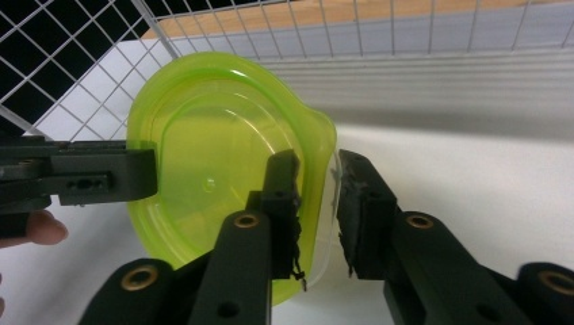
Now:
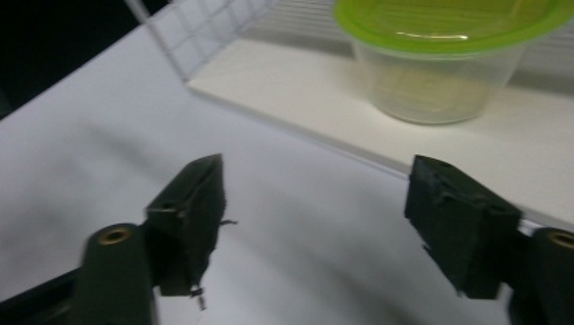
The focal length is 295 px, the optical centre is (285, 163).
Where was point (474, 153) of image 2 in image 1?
hidden
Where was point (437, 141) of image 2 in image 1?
hidden
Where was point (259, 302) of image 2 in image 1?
out of view
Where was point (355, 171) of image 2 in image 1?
hidden
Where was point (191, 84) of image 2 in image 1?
hidden
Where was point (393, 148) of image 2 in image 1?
hidden
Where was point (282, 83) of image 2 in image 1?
hidden
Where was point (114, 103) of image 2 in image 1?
hidden
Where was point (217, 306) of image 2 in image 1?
out of view
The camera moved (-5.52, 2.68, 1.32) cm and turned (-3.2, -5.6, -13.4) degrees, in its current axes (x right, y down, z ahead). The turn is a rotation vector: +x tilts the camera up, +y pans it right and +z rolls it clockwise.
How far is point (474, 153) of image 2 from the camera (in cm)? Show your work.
In image 1: hidden, so can't triangulate
Estimated depth ≈ 15.5 cm
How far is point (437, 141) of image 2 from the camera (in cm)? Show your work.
In image 1: hidden, so can't triangulate
Estimated depth ≈ 16.6 cm
